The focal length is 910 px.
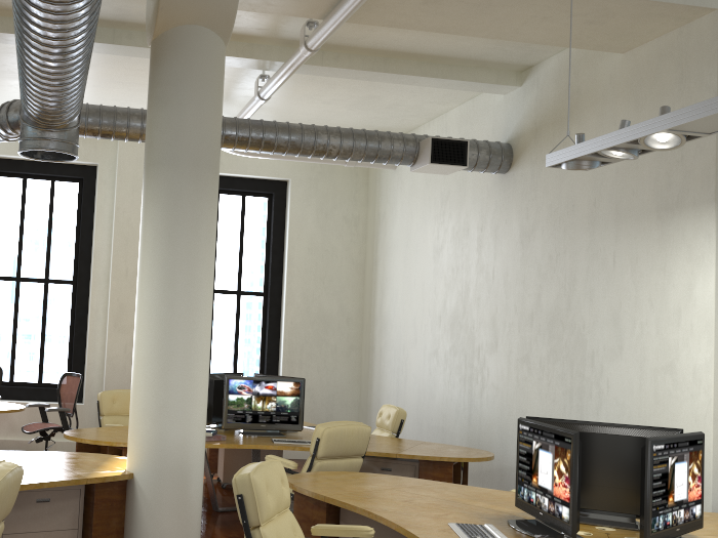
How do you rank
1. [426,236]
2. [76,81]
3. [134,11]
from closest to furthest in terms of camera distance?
[76,81]
[134,11]
[426,236]

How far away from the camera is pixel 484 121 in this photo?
1016cm

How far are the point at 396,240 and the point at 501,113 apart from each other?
291 cm

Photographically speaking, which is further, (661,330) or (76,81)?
(661,330)

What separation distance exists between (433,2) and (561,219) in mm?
2700

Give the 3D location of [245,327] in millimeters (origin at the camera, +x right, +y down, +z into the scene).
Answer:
(-2625, 1360, 21043)

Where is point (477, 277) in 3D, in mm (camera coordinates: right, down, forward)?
(1227, 88, 10073)

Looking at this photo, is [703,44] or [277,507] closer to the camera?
[277,507]

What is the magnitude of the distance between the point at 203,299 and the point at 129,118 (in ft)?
9.93

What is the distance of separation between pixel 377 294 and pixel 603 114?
5.23 metres

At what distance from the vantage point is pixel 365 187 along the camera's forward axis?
13.4 metres

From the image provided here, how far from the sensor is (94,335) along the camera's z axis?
1196 cm

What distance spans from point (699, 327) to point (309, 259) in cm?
689

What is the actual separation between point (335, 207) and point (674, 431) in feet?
27.4

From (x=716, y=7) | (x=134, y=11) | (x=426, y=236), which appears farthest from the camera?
(x=426, y=236)

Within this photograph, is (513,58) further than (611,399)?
Yes

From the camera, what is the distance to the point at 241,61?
8659 millimetres

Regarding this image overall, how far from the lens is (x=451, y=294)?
1062cm

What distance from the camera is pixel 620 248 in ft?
25.6

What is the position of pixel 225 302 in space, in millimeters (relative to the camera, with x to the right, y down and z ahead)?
(-3075, 781, 20822)

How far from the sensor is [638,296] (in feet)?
24.8

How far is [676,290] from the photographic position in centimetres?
716

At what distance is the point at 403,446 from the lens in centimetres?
859
